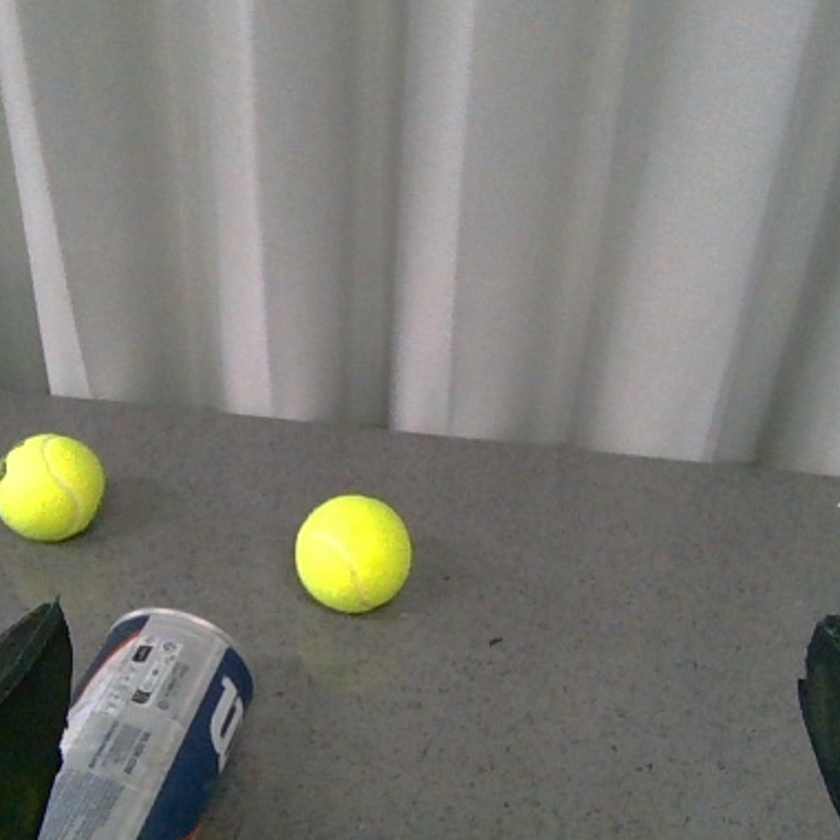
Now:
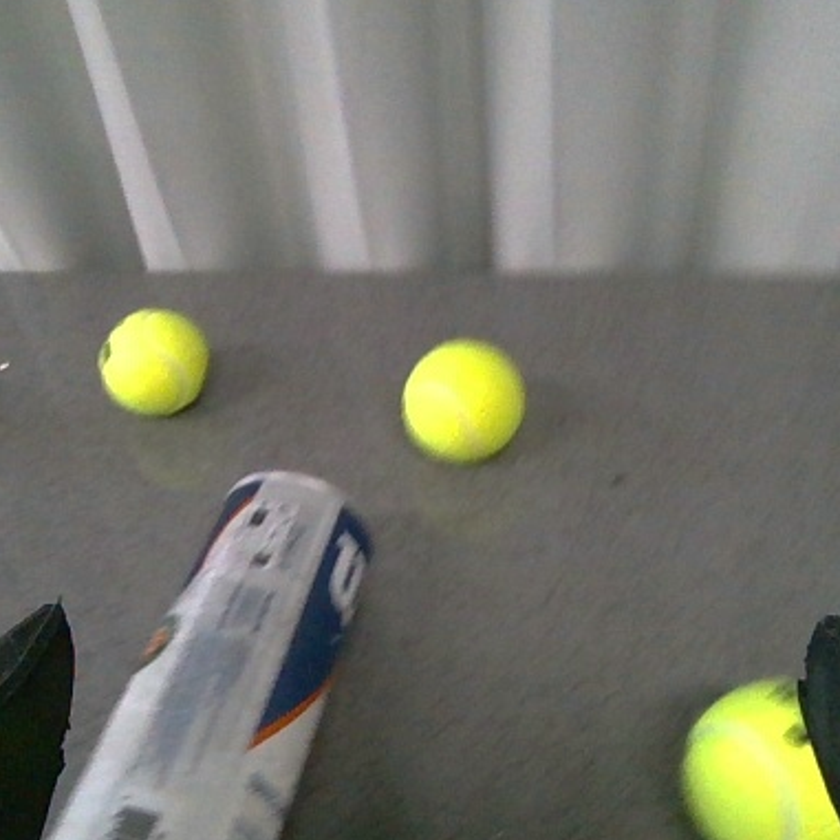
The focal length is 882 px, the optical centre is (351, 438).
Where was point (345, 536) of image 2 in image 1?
[226, 679]
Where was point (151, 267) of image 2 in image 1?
[55, 391]
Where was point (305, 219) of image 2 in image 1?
[214, 360]
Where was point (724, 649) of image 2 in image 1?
[588, 816]
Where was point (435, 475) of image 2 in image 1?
[320, 623]
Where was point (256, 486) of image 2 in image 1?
[143, 621]
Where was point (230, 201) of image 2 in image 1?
[142, 336]
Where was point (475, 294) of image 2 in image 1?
[371, 449]
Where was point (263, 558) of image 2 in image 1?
[142, 696]
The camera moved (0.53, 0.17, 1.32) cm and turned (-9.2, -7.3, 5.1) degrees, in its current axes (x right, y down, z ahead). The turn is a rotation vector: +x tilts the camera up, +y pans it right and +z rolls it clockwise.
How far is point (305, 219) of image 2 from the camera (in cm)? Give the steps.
In image 1: (214, 360)
Lens distortion: small
With the camera's turn undone = (214, 360) rotated by (9.2, 7.3, -5.1) degrees = (313, 224)
Shift in x = 313 - 305 = 8 px, too small to triangulate
Depth by eye ≈ 69.5 cm
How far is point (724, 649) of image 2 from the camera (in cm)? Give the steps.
In image 1: (588, 816)
Lens distortion: small
With the camera's turn undone = (588, 816) rotated by (9.2, 7.3, -5.1) degrees = (724, 644)
Shift in y = 644 - 649 = -5 px, too small to triangulate
Depth by eye ≈ 38.9 cm
